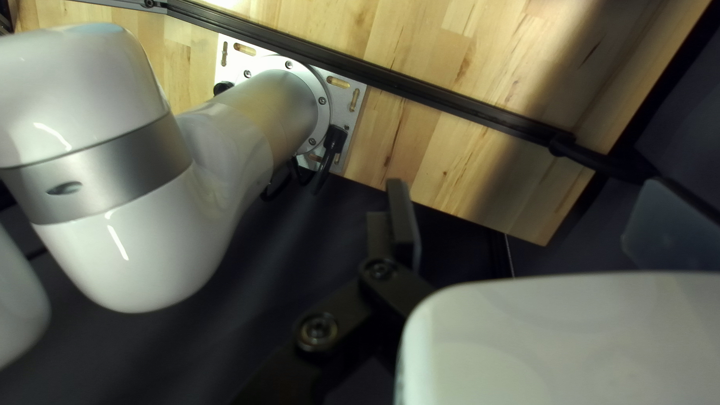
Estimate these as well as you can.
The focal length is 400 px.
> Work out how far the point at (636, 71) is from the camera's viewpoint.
40 cm
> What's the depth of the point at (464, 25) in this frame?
42 cm
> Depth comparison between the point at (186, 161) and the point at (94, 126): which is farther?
The point at (186, 161)
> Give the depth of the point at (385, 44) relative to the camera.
44 cm
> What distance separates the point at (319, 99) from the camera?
48 cm
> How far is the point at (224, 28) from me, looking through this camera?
45 cm
